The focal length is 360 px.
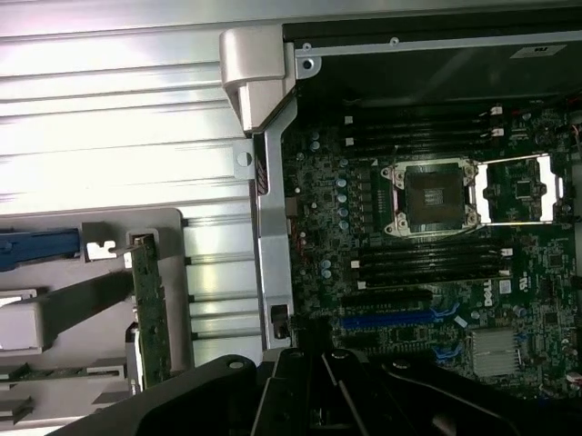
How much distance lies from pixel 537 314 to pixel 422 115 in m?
0.232

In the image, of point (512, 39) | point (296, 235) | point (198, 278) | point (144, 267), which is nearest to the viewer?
point (512, 39)

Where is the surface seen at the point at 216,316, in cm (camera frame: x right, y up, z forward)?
(-7.6, -9.7, 37.0)

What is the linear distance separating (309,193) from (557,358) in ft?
0.994

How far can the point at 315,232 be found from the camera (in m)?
0.343

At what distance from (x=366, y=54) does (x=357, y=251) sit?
190 millimetres

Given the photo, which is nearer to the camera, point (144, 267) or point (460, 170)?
point (144, 267)

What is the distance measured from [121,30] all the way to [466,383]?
420 millimetres

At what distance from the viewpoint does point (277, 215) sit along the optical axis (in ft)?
0.698

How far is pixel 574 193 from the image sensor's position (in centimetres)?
35.4

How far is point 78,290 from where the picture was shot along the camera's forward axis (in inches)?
11.04

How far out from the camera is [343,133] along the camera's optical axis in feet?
1.125

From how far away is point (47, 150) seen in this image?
365 mm

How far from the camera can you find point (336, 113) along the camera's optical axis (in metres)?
0.344

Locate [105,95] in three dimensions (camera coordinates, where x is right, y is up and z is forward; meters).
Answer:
(-0.189, 0.130, 0.363)

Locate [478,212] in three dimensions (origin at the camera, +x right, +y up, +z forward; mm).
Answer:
(183, 10, 345)

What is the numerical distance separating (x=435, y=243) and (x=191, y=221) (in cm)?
24.6

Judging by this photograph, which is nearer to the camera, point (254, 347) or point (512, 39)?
point (512, 39)

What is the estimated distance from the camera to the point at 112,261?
0.362m

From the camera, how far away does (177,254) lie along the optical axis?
0.364 meters

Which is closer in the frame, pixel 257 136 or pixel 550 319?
pixel 257 136

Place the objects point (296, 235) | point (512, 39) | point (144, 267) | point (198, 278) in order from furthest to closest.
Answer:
point (198, 278), point (296, 235), point (144, 267), point (512, 39)

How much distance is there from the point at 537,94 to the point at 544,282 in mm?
186
